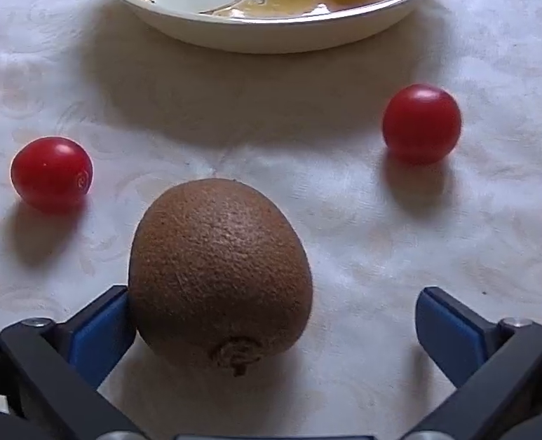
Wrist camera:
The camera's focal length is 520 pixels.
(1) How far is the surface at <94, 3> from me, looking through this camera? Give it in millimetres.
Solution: 275 mm
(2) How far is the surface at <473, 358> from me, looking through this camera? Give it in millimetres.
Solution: 103 mm
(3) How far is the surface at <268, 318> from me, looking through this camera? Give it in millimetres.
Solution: 116 mm
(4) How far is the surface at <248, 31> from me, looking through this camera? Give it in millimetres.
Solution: 204 mm
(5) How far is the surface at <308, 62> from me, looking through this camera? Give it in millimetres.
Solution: 234 mm
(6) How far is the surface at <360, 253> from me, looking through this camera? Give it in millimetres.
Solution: 177 mm
